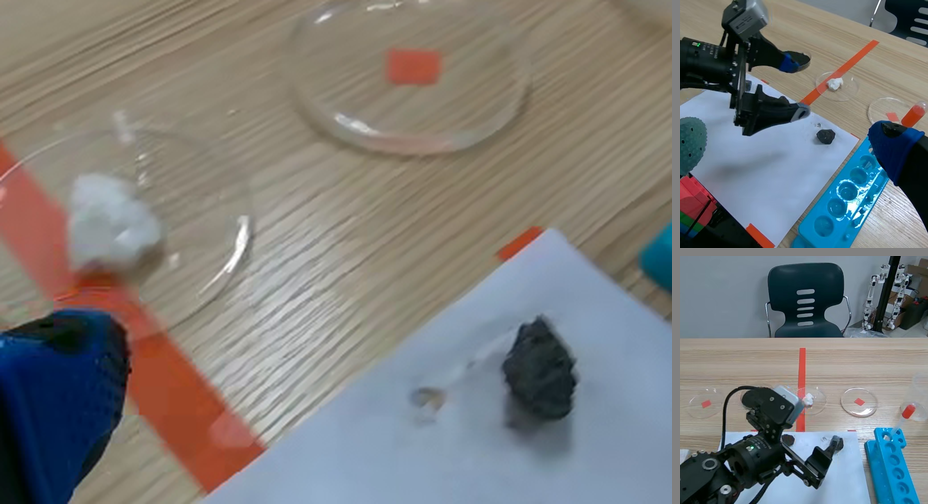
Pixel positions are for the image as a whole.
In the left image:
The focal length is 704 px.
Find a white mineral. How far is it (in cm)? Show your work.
Location: (111, 225)
Endpoints: (66, 224), (163, 224)
Size in pixels = 163 − 66 = 97 px
Actual size ≈ 2.8 cm
Depth = focal length × actual size / size in pixels = 704 × 2.8 / 97 = 20.3 cm
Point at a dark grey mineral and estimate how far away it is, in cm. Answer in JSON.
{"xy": [537, 371], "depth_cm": 18.2}
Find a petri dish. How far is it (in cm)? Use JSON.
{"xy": [409, 66], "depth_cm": 27.0}
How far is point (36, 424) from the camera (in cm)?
8.8
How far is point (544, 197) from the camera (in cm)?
23.7
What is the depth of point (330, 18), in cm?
28.4
